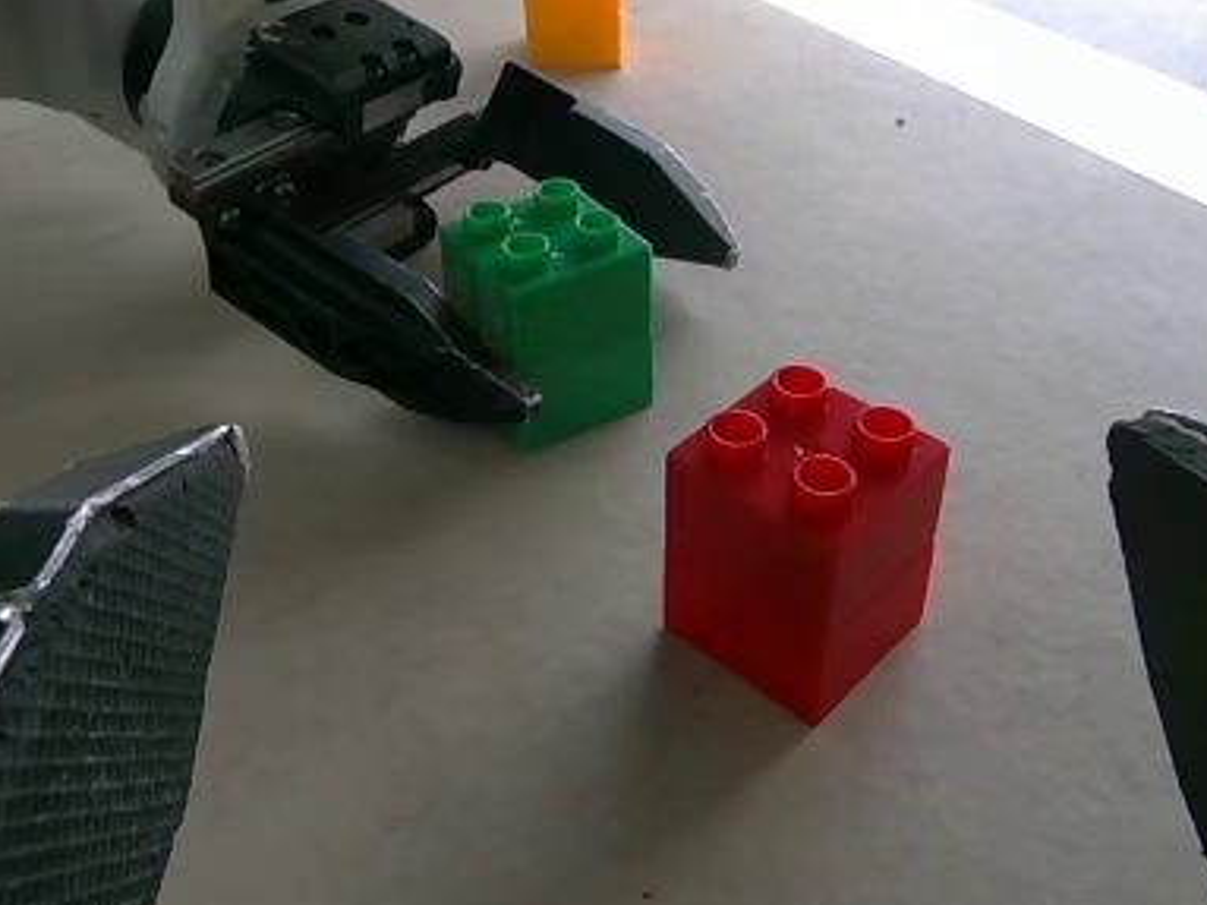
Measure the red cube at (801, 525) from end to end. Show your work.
Physical span ≈ 5.0 cm
Endpoints: (713, 657), (884, 404)
Span in the image = √((884 - 713)² + (657 - 404)²) = 305 px
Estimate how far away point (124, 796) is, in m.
0.077
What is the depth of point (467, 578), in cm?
22.1
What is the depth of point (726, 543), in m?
0.189
